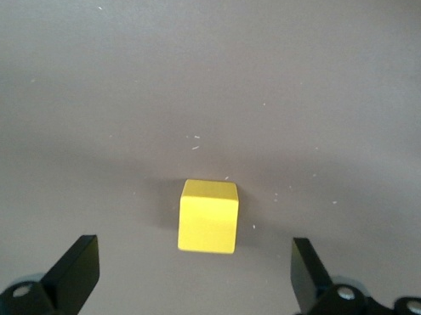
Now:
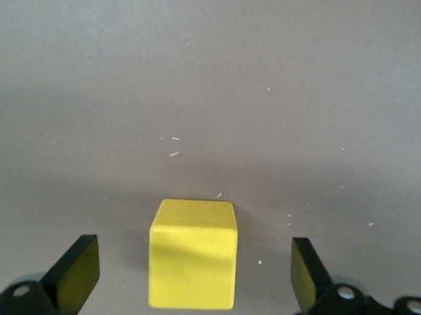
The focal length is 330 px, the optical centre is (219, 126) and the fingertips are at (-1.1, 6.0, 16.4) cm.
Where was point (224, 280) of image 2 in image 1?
[228, 235]
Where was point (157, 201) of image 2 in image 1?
[182, 180]
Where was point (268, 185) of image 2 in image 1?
[262, 172]
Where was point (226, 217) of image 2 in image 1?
[231, 193]
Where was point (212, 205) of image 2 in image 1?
[221, 184]
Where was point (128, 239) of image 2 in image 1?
[160, 207]
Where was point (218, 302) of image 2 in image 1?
[223, 248]
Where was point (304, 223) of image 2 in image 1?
[288, 200]
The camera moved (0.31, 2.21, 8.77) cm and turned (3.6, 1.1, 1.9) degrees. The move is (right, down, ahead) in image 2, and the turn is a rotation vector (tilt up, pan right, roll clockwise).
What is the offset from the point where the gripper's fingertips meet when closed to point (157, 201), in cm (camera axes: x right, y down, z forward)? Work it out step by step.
Match in image 1: (182, 180)
Lens distortion: small
Without the rotation = (182, 180) rotated by (-3.6, -1.1, -1.9) degrees = (177, 203)
Shift in x = 177 - 157 = 20 px
Pixels from centre = 177 - 219 = -42 px
Depth = (focal length * move right - pixels from centre * move ahead) / shift = (330 * 0.31 - (-42) * 8.77) / 20 = (102.3 - (-368.34)) / 20 = 470.64 / 20 = 23.5 cm
Right of the camera = (x - centre x) * depth / focal length = (157 - 219) * 23.5 / 330 = -4.4 cm
Down from the camera = (y - centre y) * depth / focal length = (201 - 126) * 23.5 / 330 = 5.3 cm
From the fingertips = (right, down, depth) - fingertips = (-4.4, 5.3, 23.5) - (-1.1, 6.0, 16.4) = (-3.3, -0.7, 7.1) cm
Between the fingers? no
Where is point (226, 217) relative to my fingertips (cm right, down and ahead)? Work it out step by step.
Match in image 1: (231, 193)
Lens distortion: small
Without the rotation = (231, 193) rotated by (-3.6, -1.1, -1.9) degrees = (227, 215)
Shift in y = 215 - 217 = -2 px, too small to triangulate
Depth by eye ~ 20.2 cm
Right of the camera = (x - centre x) * depth / focal length = (226 - 219) * 20.2 / 330 = 0.4 cm
Down from the camera = (y - centre y) * depth / focal length = (217 - 126) * 20.2 / 330 = 5.6 cm
From the fingertips = (right, down, depth) - fingertips = (0.4, 5.6, 20.2) - (-1.1, 6.0, 16.4) = (1.5, -0.4, 3.8) cm
Between the fingers? no
